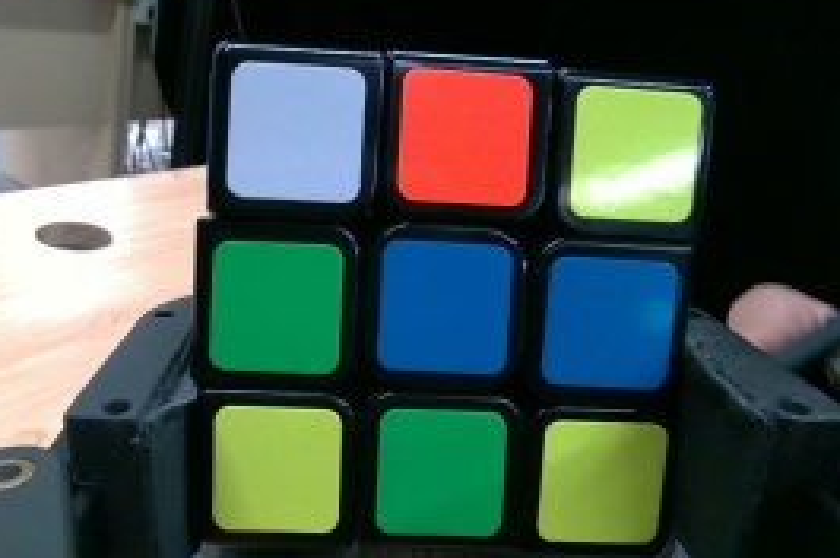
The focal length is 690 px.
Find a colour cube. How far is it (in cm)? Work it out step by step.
Location: (445, 236)
Endpoints: (437, 543), (460, 55)
Size in the image = sqrt((460 - 437)^2 + (543 - 55)^2) = 489 px
Real size: about 6.1 cm
Depth = focal length * real size / size in the image = 690 * 6.1 / 489 = 8.6 cm
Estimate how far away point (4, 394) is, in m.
0.308
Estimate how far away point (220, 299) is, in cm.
8.5
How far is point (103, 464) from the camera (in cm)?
7.3
